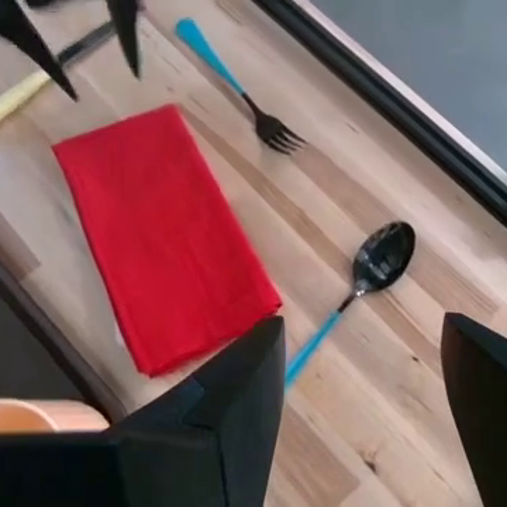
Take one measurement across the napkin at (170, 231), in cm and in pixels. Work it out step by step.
Real span ≈ 11.9 cm
Endpoints: (96, 266), (229, 204)
Apparent span = √((229 − 96)² + (266 − 204)²) = 147 px
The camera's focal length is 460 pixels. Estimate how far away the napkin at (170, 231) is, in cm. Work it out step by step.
Depth = focal length × real span / apparent span = 460 × 11.9 / 147 = 37.2 cm
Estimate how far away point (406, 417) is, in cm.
35.8
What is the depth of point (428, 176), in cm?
42.3
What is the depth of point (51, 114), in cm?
42.7
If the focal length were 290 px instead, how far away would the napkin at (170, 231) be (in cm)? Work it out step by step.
Depth = focal length × real span / apparent span = 290 × 11.9 / 147 = 23.5 cm
